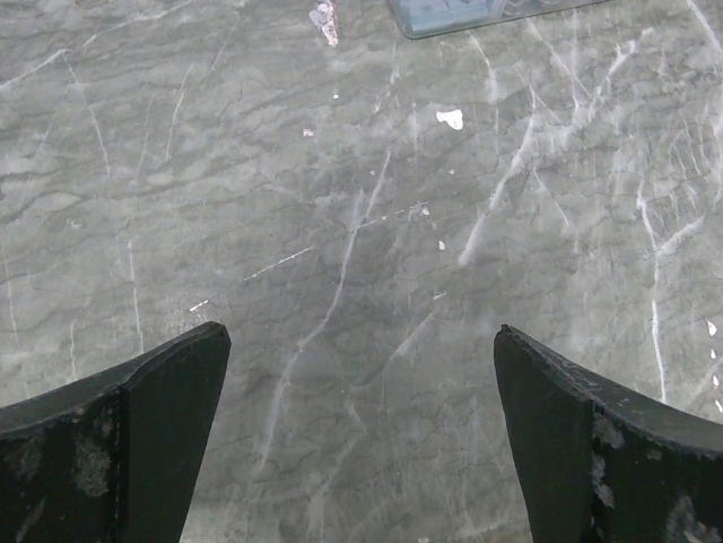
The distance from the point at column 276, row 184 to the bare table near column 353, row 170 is 32 mm.
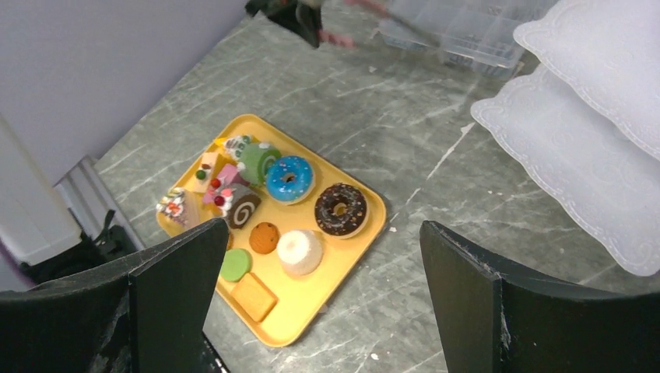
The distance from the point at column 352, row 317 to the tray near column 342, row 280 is 42 mm.
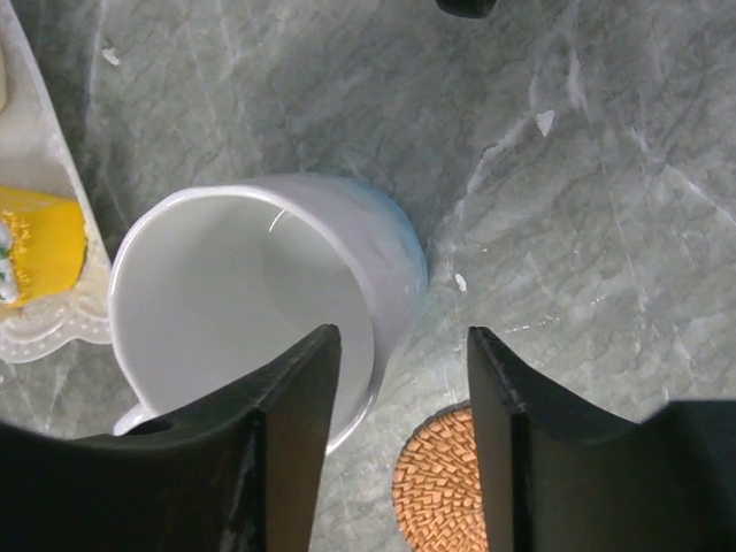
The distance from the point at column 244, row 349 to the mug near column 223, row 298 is 22 mm.
